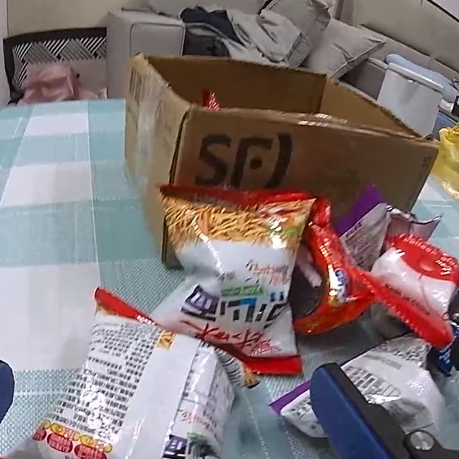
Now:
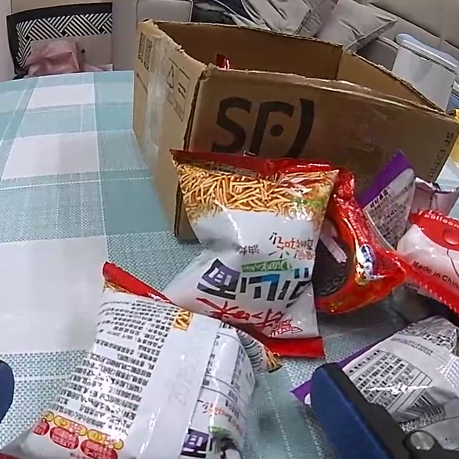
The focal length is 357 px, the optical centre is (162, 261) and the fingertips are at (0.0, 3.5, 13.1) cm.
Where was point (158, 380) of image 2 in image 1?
[143, 392]
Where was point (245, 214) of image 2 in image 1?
[223, 244]
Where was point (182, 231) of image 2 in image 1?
[168, 259]
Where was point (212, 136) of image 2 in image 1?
[195, 170]
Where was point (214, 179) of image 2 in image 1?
[196, 212]
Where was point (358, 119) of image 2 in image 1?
[335, 150]
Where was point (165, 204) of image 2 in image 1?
[154, 232]
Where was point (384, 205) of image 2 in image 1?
[358, 236]
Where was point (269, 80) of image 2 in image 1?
[248, 117]
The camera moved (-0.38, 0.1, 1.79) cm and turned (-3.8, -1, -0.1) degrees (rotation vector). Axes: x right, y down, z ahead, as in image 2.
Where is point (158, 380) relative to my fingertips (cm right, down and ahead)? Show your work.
Same point in image 1: (143, 392)
Lens distortion: too large to triangulate
Depth by eye ≈ 13.3 cm
Right of the camera ≈ -0.2 cm
Down from the camera ≈ 4.6 cm
Offset = (right, down, depth) - fingertips = (-0.2, 4.6, 13.3) - (0.0, 3.5, 13.1) = (-0.2, 1.1, 0.2) cm
If I closed now, would that point be between the fingertips? maybe
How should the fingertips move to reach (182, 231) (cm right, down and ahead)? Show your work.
Same point in image 1: (168, 259)
Lens distortion: small
Without the rotation = (168, 259) rotated by (3.8, 1, 0.1) degrees = (174, 235)
Disparity in x = 174 - 182 = -8 px, too small to triangulate
Depth by eye ≈ 25.9 cm
Right of the camera = (x - centre x) × depth / focal length = (182 - 162) × 25.9 / 357 = 1.5 cm
Down from the camera = (y - centre y) × depth / focal length = (231 - 261) × 25.9 / 357 = -2.2 cm
Offset = (right, down, depth) - fingertips = (1.5, -2.2, 25.9) - (0.0, 3.5, 13.1) = (1.5, -5.7, 12.8) cm
If I closed now, would that point be between the fingertips? no
